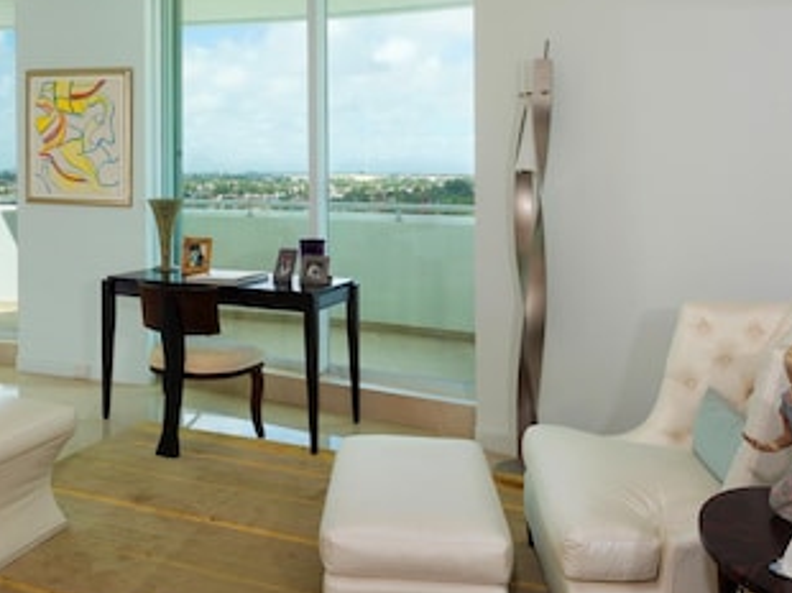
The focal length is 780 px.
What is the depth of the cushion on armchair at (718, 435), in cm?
234.8
